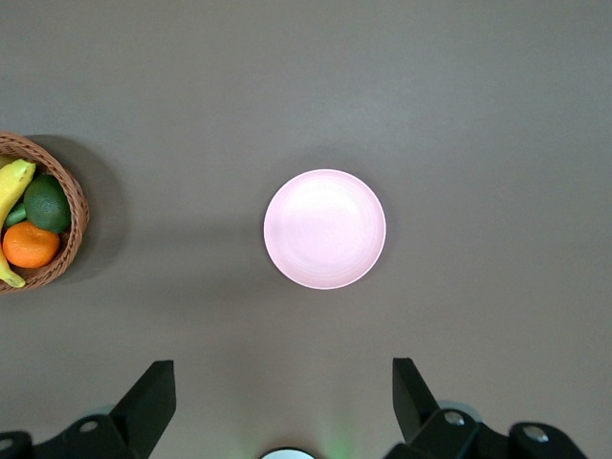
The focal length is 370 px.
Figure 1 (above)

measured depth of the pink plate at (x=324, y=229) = 0.611 meters.
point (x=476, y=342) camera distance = 0.655 meters.
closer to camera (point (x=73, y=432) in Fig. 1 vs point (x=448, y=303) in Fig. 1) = Point (x=73, y=432) in Fig. 1.
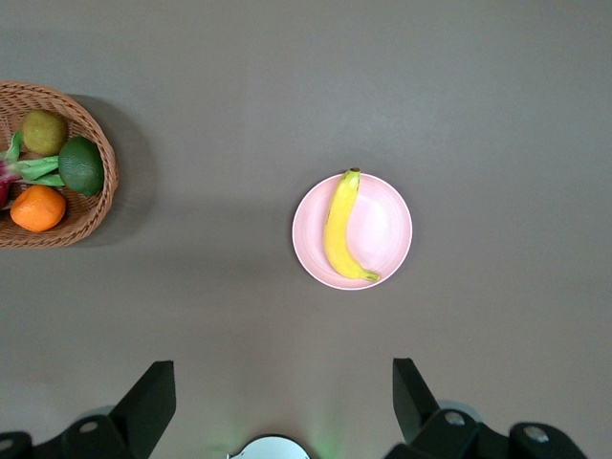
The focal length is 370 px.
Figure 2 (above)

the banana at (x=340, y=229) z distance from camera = 0.596 meters.
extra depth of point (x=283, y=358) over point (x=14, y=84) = 0.156 meters.
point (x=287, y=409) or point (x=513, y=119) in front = Point (x=513, y=119).
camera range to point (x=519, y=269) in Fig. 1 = 0.630 meters.
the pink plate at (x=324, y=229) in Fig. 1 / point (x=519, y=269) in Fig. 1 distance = 0.342 meters.
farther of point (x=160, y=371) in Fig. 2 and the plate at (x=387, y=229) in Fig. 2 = The plate at (x=387, y=229) in Fig. 2.
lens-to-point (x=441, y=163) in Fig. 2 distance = 0.605 meters.
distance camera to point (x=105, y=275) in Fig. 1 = 0.638 meters.
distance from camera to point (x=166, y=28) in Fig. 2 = 0.569 meters.
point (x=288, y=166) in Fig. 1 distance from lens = 0.601 meters.
